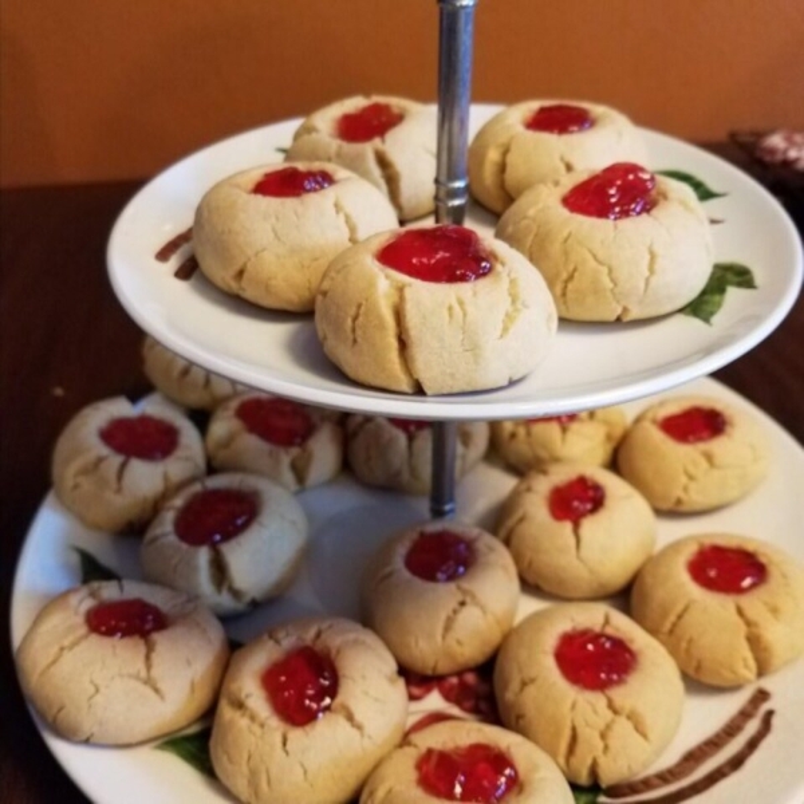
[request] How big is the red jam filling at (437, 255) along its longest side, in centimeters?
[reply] Approx. 2.4 cm
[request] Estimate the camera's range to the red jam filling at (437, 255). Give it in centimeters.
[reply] Approx. 33.4 cm
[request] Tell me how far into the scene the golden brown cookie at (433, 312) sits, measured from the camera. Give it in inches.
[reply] Approx. 12.7 in
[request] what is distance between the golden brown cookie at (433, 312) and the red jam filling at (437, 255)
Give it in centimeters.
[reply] Approx. 1.7 cm
